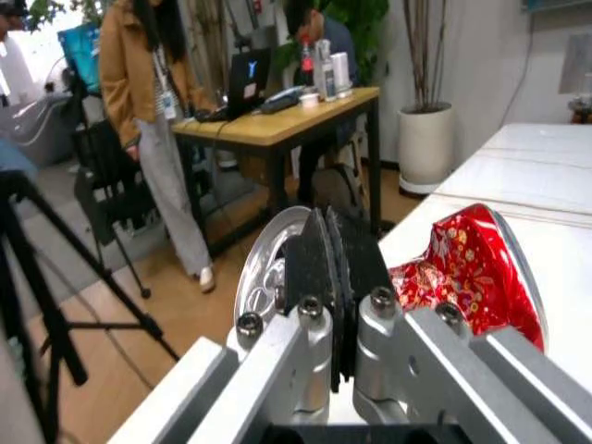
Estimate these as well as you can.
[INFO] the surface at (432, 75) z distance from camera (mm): 2245
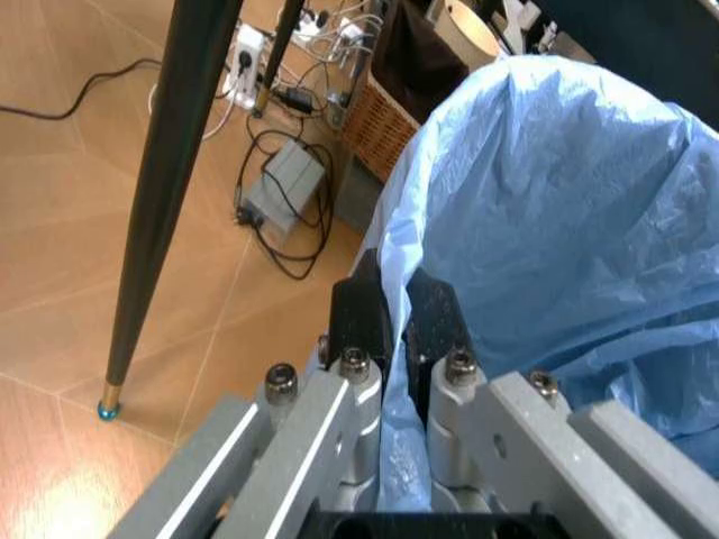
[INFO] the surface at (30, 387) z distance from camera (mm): 626
